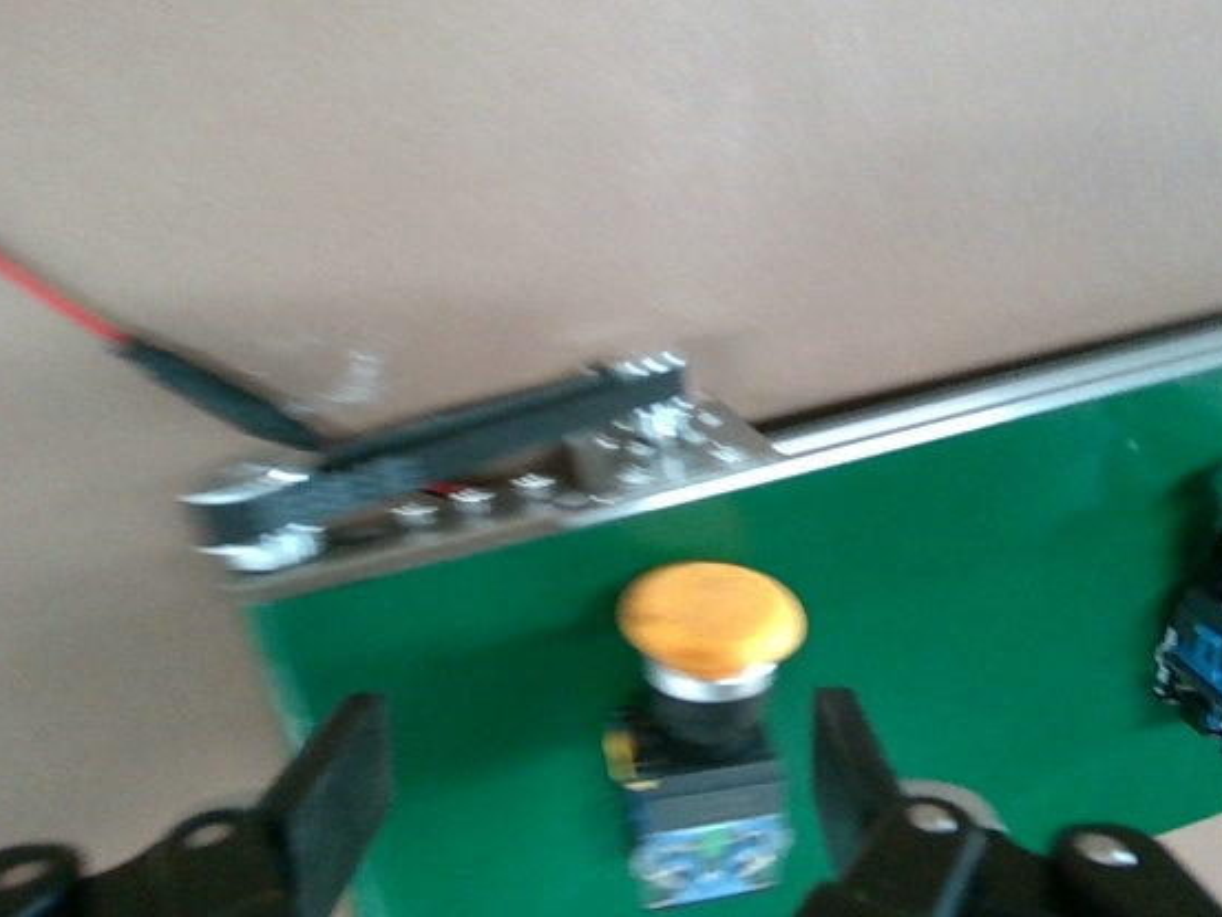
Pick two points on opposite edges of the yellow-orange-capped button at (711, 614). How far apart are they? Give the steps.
Physical size ≈ 2.9 cm
Opposite edges: (711, 562), (711, 679)
Apparent size = 679 − 562 = 117 px
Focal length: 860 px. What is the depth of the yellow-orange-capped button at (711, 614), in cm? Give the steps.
Depth = focal length × physical size / apparent size = 860 × 2.9 / 117 = 21.3 cm
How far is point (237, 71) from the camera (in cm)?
22.8
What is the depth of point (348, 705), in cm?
14.5
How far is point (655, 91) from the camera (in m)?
0.251
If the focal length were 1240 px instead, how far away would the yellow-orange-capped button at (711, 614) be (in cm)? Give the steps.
Depth = focal length × physical size / apparent size = 1240 × 2.9 / 117 = 30.7 cm
